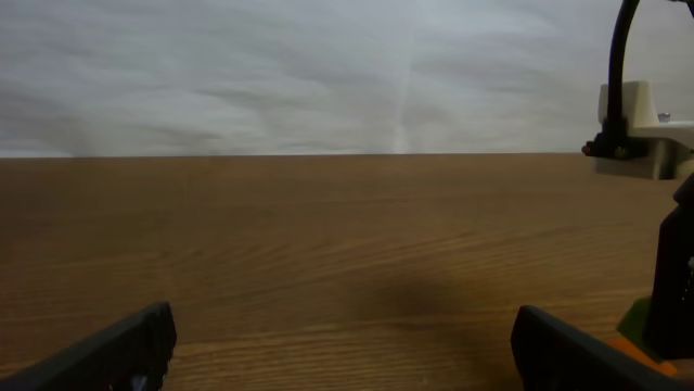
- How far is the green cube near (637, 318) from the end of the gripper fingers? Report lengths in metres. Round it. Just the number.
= 0.22
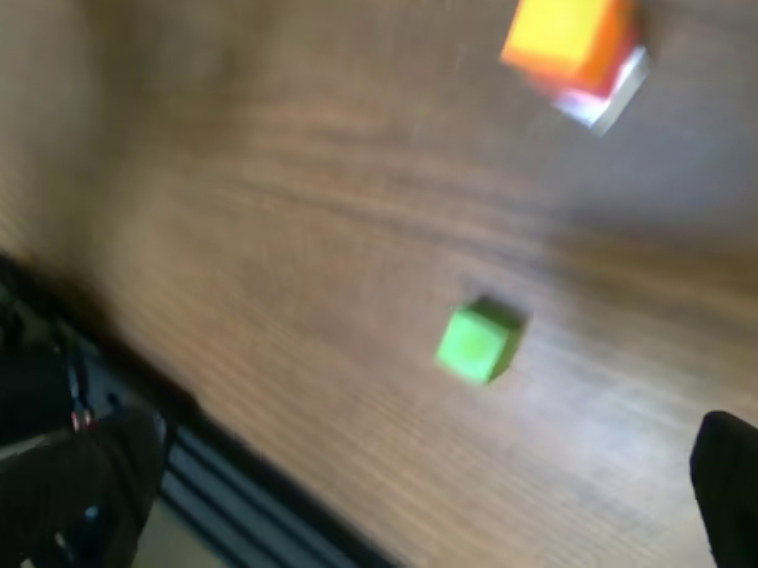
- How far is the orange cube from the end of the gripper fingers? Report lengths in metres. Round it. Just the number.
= 0.14
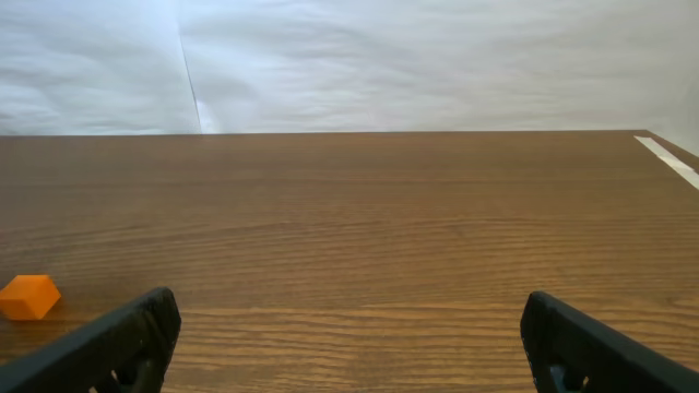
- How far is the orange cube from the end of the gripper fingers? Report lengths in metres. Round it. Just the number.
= 0.33
